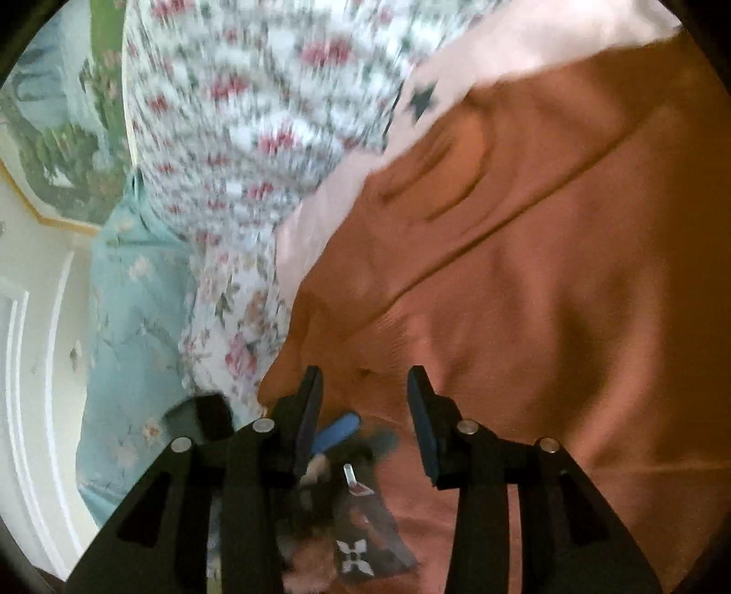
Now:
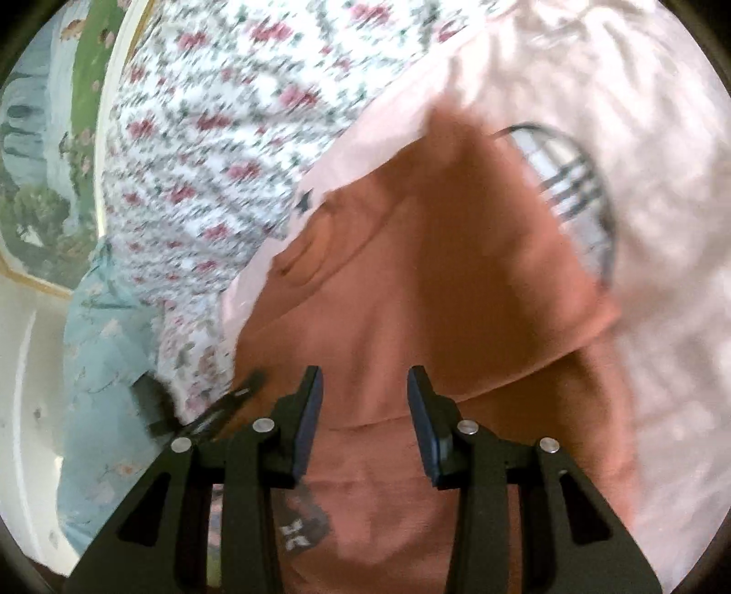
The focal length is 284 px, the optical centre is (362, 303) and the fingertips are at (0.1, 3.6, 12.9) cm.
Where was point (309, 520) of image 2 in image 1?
[381, 548]
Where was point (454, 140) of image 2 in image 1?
out of view
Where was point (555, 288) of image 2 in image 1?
out of view
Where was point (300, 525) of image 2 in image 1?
[364, 548]
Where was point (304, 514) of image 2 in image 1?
[374, 539]
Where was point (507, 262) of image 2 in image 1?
out of view
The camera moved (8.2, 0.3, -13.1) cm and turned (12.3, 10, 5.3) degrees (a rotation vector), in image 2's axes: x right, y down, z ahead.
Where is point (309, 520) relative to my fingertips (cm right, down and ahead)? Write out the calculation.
Match in image 1: (381, 548)
Lens distortion: too large to triangulate
Estimated depth ≈ 24.1 cm
Right of the camera ≈ -5.9 cm
Down from the camera ≈ 23.8 cm
From the fingertips = (right, down, depth) - fingertips = (-5.9, 23.8, 24.1) - (0.1, 3.6, 12.9) = (-6.0, 20.2, 11.2) cm
Between the fingers? no
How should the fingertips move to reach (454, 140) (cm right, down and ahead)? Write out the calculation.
Match in image 1: out of view, so can't triangulate
Estimated depth ≈ 19.7 cm
Right of the camera ≈ 7.6 cm
Down from the camera ≈ -13.5 cm
From the fingertips = (right, down, depth) - fingertips = (7.6, -13.5, 19.7) - (0.1, 3.6, 12.9) = (7.5, -17.1, 6.8) cm
Between the fingers? no
